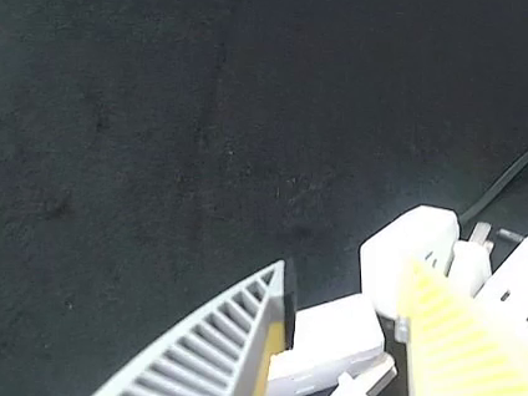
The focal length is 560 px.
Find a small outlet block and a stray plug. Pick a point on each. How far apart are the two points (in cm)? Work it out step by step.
Small outlet block: at (324, 343), depth ~ 19.7 cm
Stray plug: at (353, 391), depth ~ 19.7 cm
Gap across the image ~ 1.9 cm
Depth gap = 19.7 - 19.7 = 0.0 cm
Distance = sqrt(gap across the image**2 + depth gap**2) = sqrt(1.9**2 + 0.0**2) = 1.9 cm
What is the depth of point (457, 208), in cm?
26.6
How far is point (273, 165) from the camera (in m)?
0.276
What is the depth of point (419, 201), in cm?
26.8
